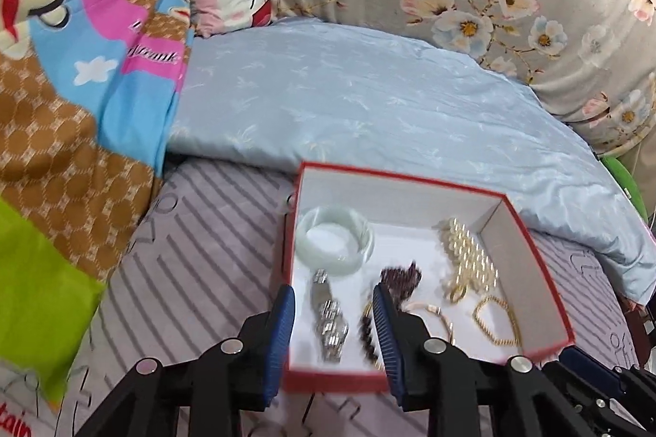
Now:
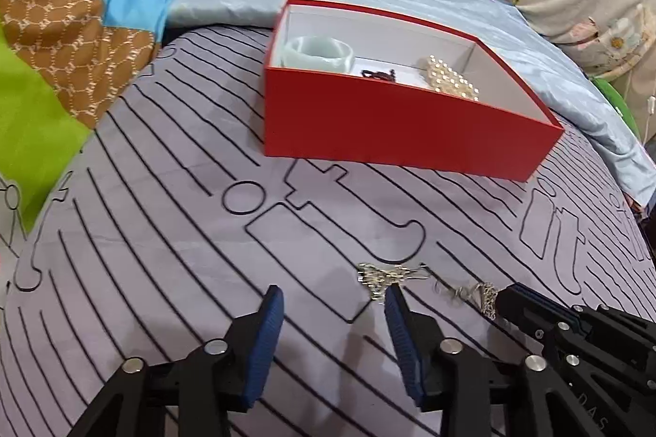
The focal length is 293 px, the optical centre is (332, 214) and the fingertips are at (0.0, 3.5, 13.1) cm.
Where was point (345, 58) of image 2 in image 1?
[364, 250]
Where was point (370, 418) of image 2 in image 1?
out of view
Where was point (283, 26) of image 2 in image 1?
[299, 199]
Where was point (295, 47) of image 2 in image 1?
[309, 224]
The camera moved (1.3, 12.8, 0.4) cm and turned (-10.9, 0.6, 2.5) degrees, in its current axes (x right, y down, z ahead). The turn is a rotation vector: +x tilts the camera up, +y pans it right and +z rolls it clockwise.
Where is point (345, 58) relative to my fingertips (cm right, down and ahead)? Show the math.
In image 1: (364, 250)
Lens distortion: too large to triangulate
Depth by eye ≈ 24.5 cm
Right of the camera ≈ 1.3 cm
Down from the camera ≈ -14.5 cm
From the fingertips = (right, down, depth) - fingertips = (1.3, -14.5, 24.5) - (0.0, 3.5, 13.1) = (1.3, -18.0, 11.4) cm
Between the fingers? no
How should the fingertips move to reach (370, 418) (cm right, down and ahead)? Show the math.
In image 1: out of view, so can't triangulate
Depth by eye ≈ 11.1 cm
Right of the camera ≈ 1.7 cm
Down from the camera ≈ 9.4 cm
From the fingertips = (right, down, depth) - fingertips = (1.7, 9.4, 11.1) - (0.0, 3.5, 13.1) = (1.7, 5.9, -2.0) cm
Between the fingers? no
